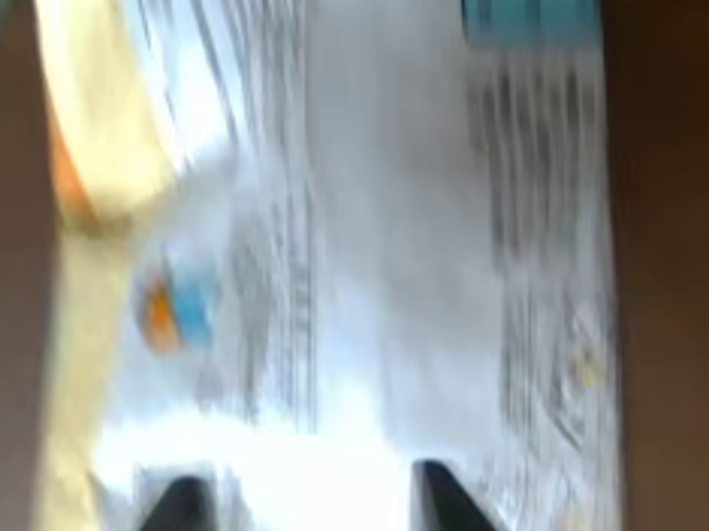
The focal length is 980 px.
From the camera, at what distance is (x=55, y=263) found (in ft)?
0.741

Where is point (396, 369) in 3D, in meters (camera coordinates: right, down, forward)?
(0.007, 0.019, 0.183)

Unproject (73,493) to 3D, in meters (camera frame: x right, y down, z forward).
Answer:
(-0.064, 0.051, 0.221)

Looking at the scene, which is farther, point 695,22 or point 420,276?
point 695,22

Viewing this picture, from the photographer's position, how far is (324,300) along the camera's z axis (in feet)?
0.593

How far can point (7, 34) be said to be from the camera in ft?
0.737

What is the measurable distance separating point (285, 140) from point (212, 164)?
0.046 ft

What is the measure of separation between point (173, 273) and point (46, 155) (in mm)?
66

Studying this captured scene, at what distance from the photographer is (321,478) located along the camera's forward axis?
17.9cm

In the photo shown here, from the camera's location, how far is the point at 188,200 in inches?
7.09

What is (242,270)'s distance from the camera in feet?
0.590

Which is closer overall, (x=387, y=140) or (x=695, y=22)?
(x=387, y=140)

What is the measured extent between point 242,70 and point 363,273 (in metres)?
0.044

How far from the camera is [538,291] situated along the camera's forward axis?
0.191 metres

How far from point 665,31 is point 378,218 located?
0.298ft

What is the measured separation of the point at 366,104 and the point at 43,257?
0.091m

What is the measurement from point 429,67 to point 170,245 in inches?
2.34

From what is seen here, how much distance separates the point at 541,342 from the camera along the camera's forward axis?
19.2 cm

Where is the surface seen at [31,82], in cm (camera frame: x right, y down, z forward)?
(-7.7, -4.3, 22.5)

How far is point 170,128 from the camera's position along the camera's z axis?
0.586 feet
